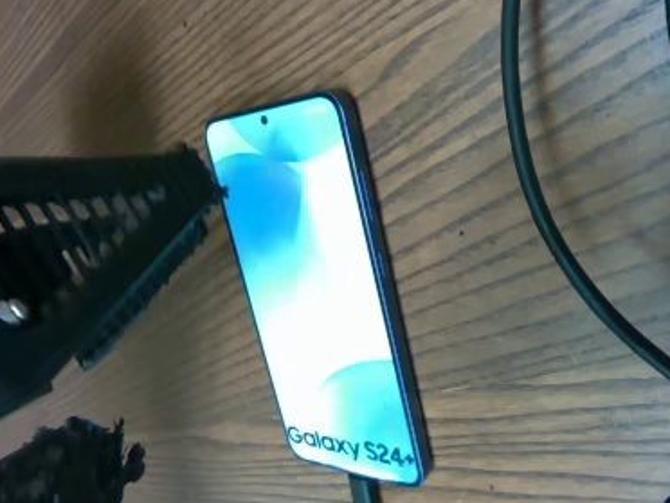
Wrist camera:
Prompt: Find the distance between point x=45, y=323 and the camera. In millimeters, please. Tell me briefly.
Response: In camera coordinates, point x=45, y=323 has a depth of 153 mm.

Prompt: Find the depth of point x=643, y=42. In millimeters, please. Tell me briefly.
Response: Measured from the camera, point x=643, y=42 is 142 mm away.

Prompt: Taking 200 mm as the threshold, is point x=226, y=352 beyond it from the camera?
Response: Yes.

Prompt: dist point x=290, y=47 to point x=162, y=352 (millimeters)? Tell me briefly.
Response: As the crow flies, point x=290, y=47 to point x=162, y=352 is 193 mm.

